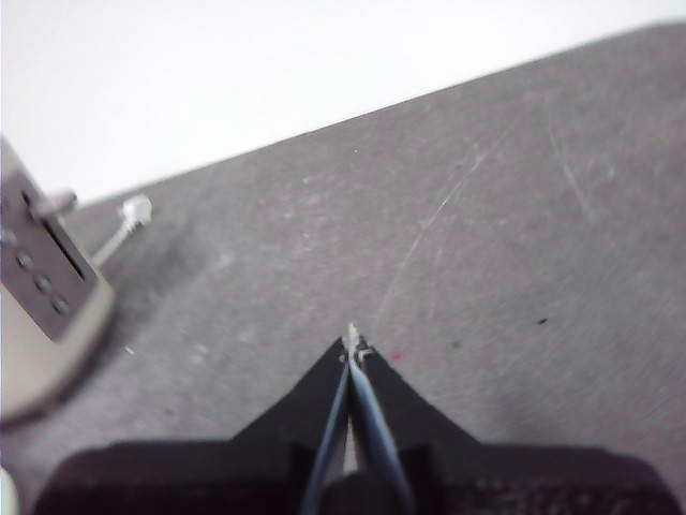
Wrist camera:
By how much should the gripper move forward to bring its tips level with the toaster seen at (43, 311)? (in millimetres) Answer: The toaster seen at (43, 311) is 201mm ahead.
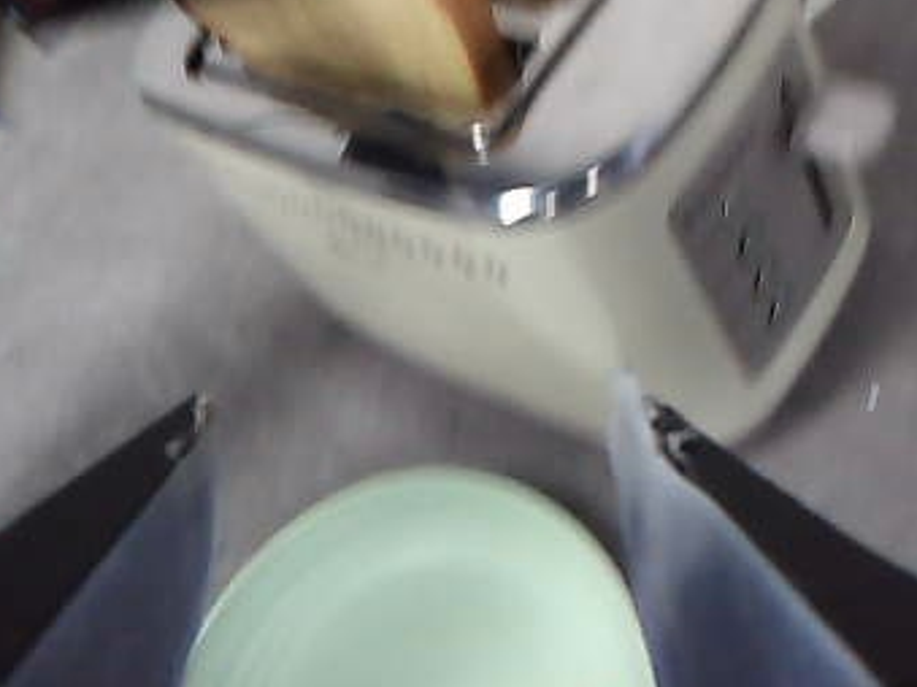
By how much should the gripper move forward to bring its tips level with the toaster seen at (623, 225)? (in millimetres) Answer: The toaster seen at (623, 225) is 218mm ahead.
